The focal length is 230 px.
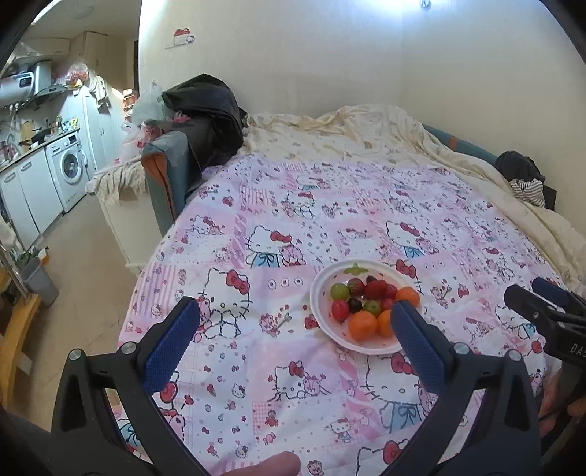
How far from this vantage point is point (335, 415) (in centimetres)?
20.2

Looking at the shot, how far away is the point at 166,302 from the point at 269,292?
0.561ft

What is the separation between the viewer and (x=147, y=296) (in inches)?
11.68

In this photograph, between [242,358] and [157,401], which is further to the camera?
[242,358]

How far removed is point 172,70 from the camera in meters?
1.083

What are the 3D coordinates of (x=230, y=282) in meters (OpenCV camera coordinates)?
(-0.102, 0.076, 0.346)

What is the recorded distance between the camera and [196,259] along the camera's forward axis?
14.44 inches

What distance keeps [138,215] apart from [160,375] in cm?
83.6

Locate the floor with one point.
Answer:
(73,264)

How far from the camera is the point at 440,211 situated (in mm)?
606

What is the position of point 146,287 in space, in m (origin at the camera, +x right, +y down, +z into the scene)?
(-0.243, 0.086, 0.305)

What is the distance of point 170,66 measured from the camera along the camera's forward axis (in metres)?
1.060

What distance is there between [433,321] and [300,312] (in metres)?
0.229

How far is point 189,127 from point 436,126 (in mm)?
1504

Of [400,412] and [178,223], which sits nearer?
[400,412]

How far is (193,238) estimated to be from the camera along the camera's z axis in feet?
1.324

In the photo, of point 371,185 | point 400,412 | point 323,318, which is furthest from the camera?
point 371,185

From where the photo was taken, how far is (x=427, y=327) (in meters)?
0.078
